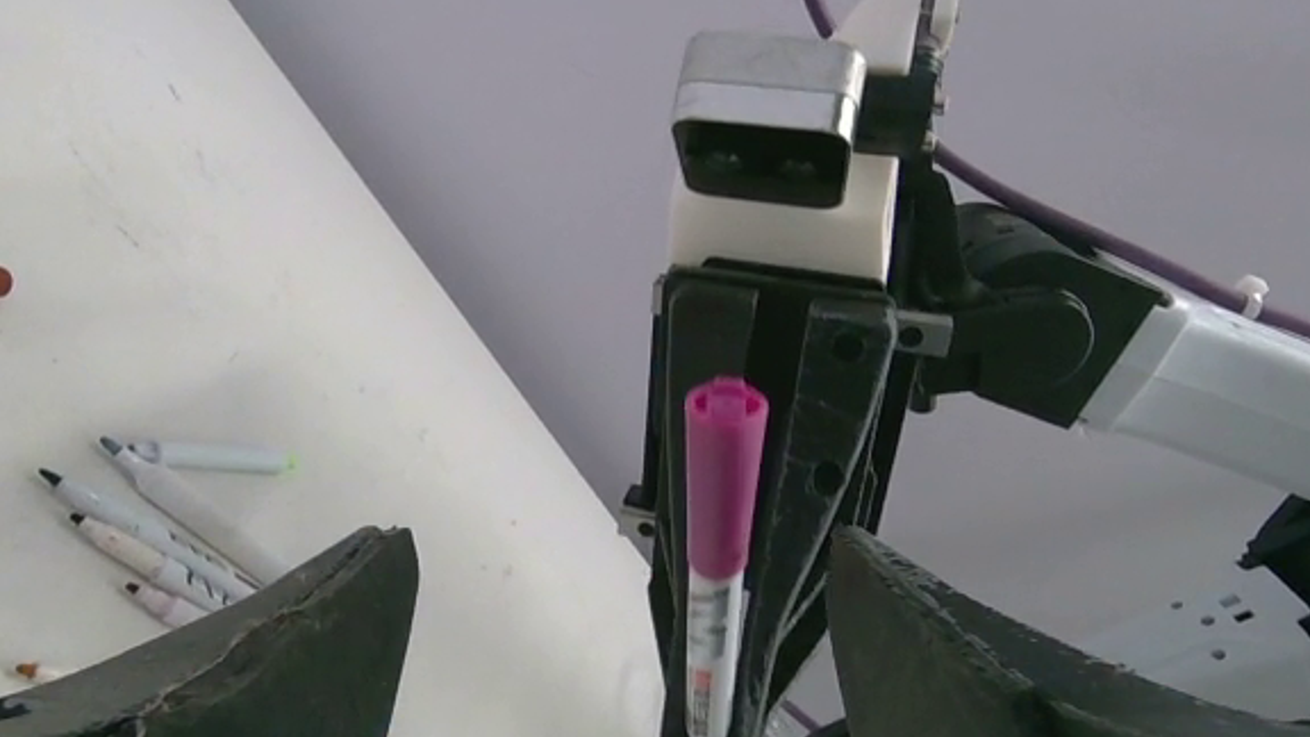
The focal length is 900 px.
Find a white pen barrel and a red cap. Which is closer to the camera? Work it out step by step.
White pen barrel: at (717, 599), depth ~ 16.1 cm
Red cap: at (728, 410), depth ~ 13.1 cm
Comparison: 13.1 < 16.1
Answer: red cap
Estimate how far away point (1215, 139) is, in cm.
58.8
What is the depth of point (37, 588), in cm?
26.5
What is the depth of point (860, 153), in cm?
22.1
